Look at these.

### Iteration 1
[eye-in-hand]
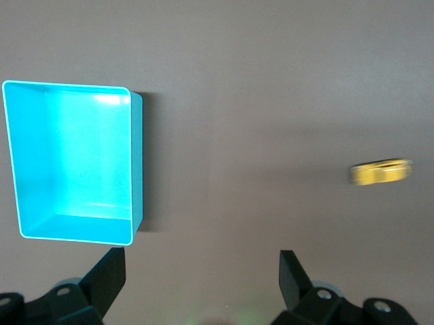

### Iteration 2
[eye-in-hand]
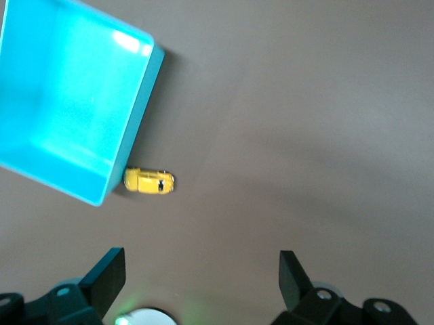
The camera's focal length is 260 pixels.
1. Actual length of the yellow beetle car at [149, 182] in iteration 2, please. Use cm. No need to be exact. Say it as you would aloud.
eleven centimetres
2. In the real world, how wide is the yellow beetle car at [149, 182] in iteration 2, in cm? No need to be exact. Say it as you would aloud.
five centimetres
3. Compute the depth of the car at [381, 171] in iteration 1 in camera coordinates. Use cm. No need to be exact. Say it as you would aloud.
fifty-nine centimetres
